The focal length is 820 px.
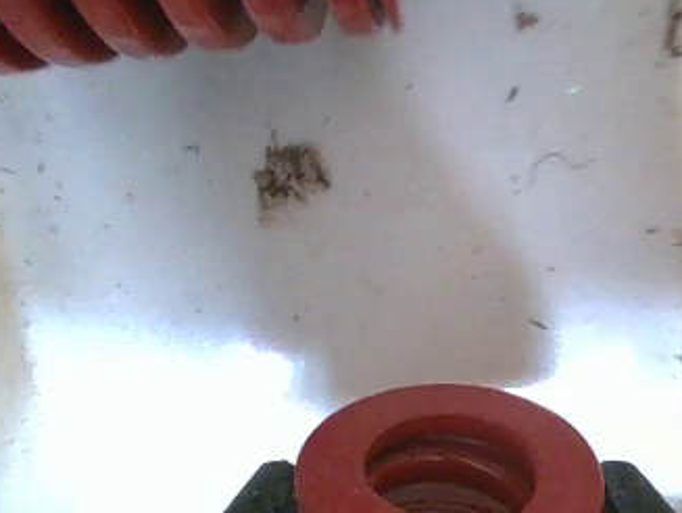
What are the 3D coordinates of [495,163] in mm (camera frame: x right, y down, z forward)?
(20, -12, 104)

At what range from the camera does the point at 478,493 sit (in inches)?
3.52

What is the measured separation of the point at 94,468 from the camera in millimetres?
126

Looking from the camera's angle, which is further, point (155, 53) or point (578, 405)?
point (578, 405)

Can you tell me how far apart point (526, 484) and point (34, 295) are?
0.235 ft

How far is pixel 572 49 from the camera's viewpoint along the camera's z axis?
98 mm

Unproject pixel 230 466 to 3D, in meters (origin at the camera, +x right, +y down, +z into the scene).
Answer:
(-0.016, 0.030, 0.123)

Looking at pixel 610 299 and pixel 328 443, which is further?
pixel 610 299

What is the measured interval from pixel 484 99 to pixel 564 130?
1.1 centimetres

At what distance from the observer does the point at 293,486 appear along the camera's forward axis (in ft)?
0.27

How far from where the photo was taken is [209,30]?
3.29 inches

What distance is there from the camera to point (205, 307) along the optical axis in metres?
0.12

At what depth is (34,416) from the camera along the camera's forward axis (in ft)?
0.40

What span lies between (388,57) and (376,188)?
0.056 ft

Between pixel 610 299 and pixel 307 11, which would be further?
pixel 610 299

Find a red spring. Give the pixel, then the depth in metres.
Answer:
(449, 470), 0.090 metres

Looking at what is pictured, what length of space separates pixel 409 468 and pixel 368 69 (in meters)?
0.05

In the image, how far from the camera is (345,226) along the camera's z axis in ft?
0.36
